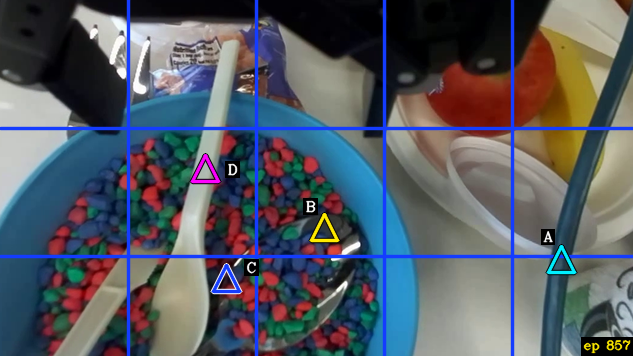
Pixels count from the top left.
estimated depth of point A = 0.21 metres
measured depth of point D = 0.20 metres
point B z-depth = 0.22 metres
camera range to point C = 0.21 metres
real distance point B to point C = 0.05 metres
